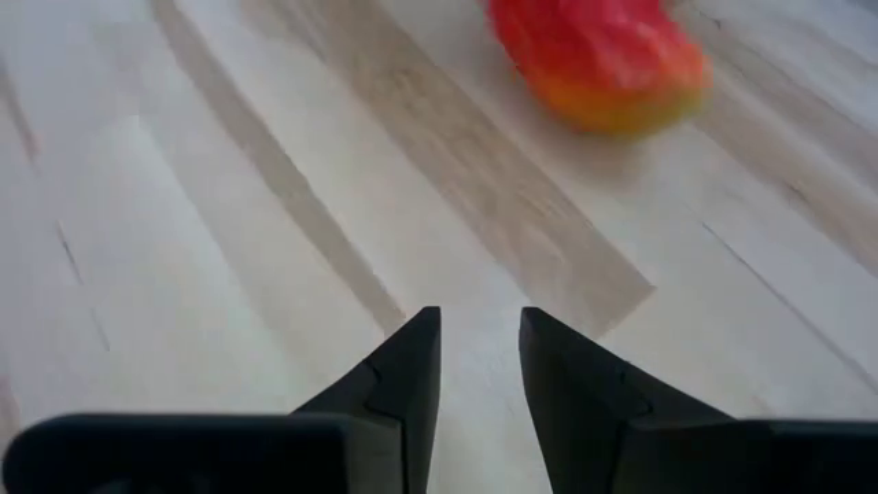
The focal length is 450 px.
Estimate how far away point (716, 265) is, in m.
0.19
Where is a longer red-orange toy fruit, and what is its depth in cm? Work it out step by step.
Pixel: (611, 63)
Edges: (517, 67), (708, 67)
Apparent size = 708 - 517 = 191 px
Real size ≈ 7.6 cm
Distance from the camera = focal length · real size / apparent size = 450 · 7.6 / 191 = 17.9 cm
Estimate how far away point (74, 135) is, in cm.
18.4
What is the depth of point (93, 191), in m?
0.17
